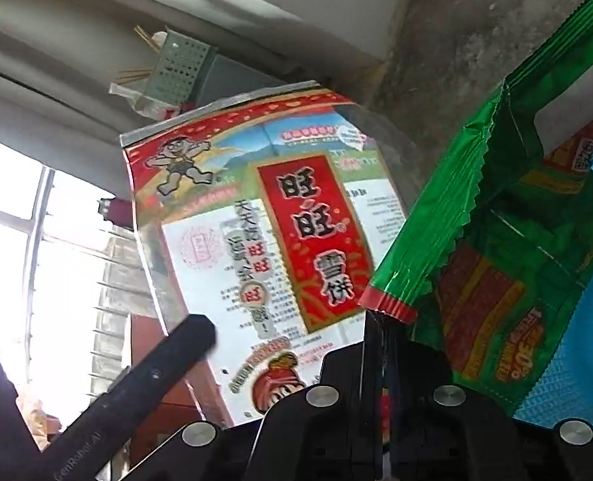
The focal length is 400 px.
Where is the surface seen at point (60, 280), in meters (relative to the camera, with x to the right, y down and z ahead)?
(-1.373, 0.237, 2.034)

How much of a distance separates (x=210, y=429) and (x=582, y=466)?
0.071 m

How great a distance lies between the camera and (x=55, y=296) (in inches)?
79.84

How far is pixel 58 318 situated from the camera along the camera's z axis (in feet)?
6.734

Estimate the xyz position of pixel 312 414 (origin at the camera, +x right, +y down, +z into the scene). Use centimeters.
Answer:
(0.2, 3.4, 7.5)

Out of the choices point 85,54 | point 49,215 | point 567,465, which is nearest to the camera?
point 567,465

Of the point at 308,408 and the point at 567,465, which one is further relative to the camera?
the point at 308,408

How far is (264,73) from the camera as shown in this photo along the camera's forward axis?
958 millimetres

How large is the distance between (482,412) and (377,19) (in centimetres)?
104.5

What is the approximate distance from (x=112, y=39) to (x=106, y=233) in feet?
4.682

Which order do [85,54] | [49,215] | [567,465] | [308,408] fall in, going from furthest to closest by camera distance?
[49,215] → [85,54] → [308,408] → [567,465]

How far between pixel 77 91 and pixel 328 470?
108.2cm

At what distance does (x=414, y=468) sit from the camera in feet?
0.220

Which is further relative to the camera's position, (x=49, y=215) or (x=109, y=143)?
(x=49, y=215)

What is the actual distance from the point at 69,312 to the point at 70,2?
1779 mm

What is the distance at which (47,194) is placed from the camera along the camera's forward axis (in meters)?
1.931

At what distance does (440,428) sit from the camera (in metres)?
0.072

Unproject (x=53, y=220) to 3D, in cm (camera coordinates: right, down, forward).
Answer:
(-137.7, -9.3, 196.7)

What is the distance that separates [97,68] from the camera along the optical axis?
0.887 meters

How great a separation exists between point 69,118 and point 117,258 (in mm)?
1388

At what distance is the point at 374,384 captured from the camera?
0.087 m

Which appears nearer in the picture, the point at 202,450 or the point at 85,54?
the point at 202,450

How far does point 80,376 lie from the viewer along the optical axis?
2.147 m
